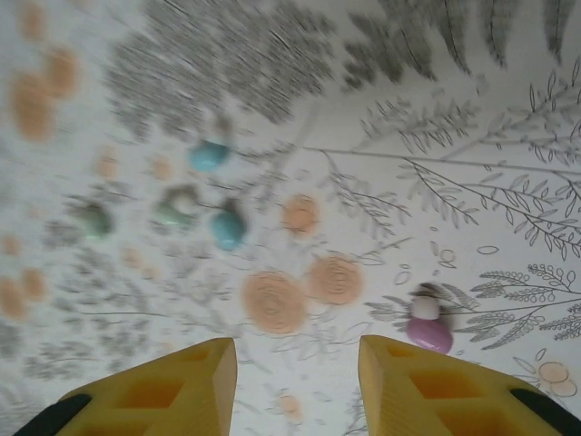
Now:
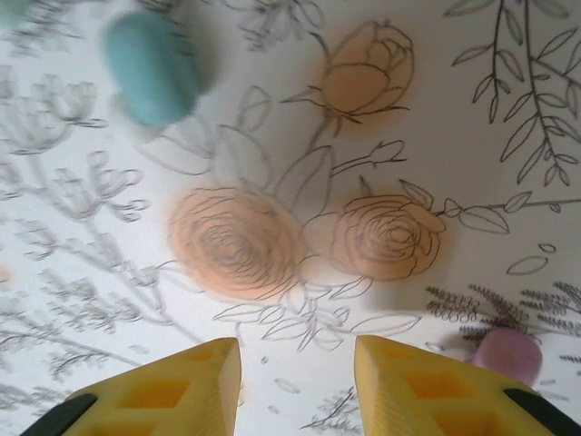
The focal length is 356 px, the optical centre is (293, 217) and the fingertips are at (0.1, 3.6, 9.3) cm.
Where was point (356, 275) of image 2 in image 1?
[329, 304]
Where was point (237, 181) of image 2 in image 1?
[265, 268]
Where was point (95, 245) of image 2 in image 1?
[211, 318]
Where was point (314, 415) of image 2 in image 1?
[346, 421]
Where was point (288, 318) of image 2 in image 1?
[308, 341]
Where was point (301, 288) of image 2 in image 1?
[308, 319]
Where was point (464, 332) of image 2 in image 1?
[396, 327]
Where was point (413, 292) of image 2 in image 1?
[360, 308]
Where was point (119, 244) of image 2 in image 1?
[222, 315]
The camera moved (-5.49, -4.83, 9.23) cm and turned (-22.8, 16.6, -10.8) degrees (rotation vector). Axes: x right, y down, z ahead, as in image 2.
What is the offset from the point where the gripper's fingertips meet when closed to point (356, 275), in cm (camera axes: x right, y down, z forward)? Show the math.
Same point in image 1: (329, 304)
Lens distortion: small
Corrected for the turn = (329, 304) rotated by (22.8, -16.6, 10.8) degrees = (221, 155)
Disparity in x = 221 - 356 = -135 px
Pixels from centre = 221 - 293 = -72 px
Depth = (focal length * move right - pixels from centre * move ahead) / disparity = (356 * (-5.49) - (-72) * 9.23) / (-135) = (-1954.44 - (-664.56)) / (-135) = -1289.88 / (-135) = 9.6 cm
Right of the camera = (x - centre x) * depth / focal length = (356 - 293) * 9.6 / 356 = 1.7 cm
Down from the camera = (y - centre y) * depth / focal length = (275 - 217) * 9.6 / 356 = 1.6 cm
Offset = (right, down, depth) - fingertips = (1.7, 1.6, 9.6) - (0.1, 3.6, 9.3) = (1.6, -2.0, 0.3) cm
Is that point where the fingertips would close? maybe
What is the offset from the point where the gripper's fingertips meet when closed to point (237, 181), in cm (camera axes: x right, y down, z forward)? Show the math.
Same point in image 1: (265, 268)
Lens distortion: small
Corrected for the turn = (265, 268) rotated by (22.8, -16.6, 10.8) degrees = (157, 105)
Disparity in x = 157 - 237 = -80 px
Pixels from centre = 157 - 293 = -136 px
Depth = (focal length * move right - pixels from centre * move ahead) / disparity = (356 * (-5.49) - (-136) * 9.23) / (-80) = (-1954.44 - (-1255.28)) / (-80) = -699.16 / (-80) = 8.7 cm
Right of the camera = (x - centre x) * depth / focal length = (237 - 293) * 8.7 / 356 = -1.4 cm
Down from the camera = (y - centre y) * depth / focal length = (181 - 217) * 8.7 / 356 = -0.9 cm
Offset = (right, down, depth) - fingertips = (-1.4, -0.9, 8.7) - (0.1, 3.6, 9.3) = (-1.5, -4.5, -0.6) cm
Is that point where the fingertips would close? no
